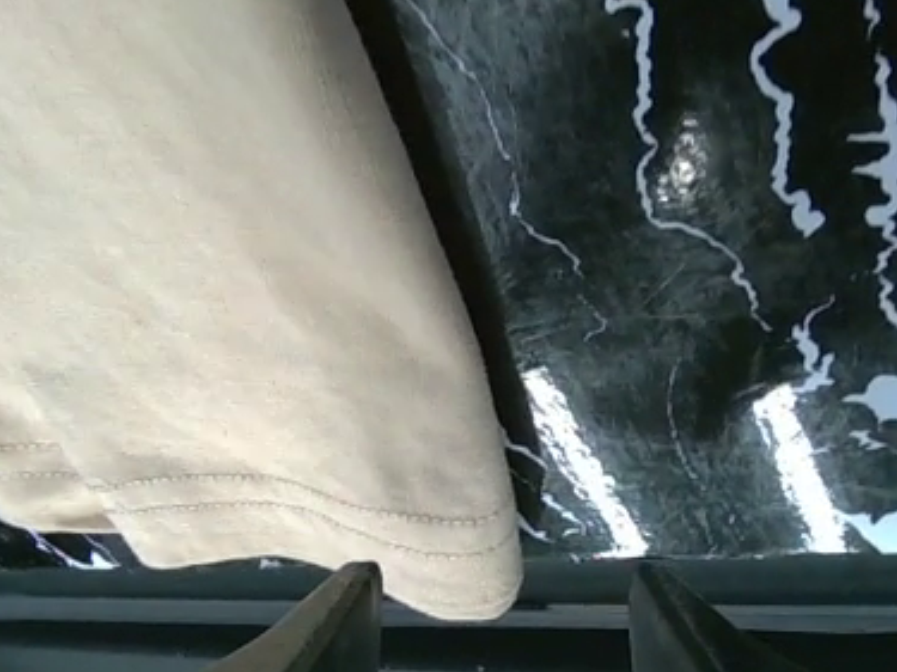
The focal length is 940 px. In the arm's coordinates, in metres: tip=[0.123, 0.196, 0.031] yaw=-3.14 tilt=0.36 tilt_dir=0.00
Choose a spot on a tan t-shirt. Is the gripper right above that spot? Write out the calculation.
Tan t-shirt: at (450, 546)
Going straight down, the gripper lands at: (553, 475)
Gap right in the picture ≈ -0.015 m
Gap up in the picture ≈ -0.015 m
Picture right, in the arm's axes = (cos(yaw), sin(yaw)) = (cos(-3.14), sin(-3.14)) = (-1.000, -0.002)
Picture up, in the arm's axes = (-sin(yaw), cos(yaw)) = (0.002, -1.000)
Move = gap right × picture right + gap up × picture up = -0.015 × (-1.000, -0.002) + (-0.015) × (0.002, -1.000) = (0.015, 0.015) m
Target = tip + move = (0.123, 0.196) + (0.015, 0.015) = (0.138, 0.211) m
Distance to move = √(0.015² + 0.015²) = 0.021 m
Lined up (within 0.02 m)? 0.021 ≥ 0.02, so no
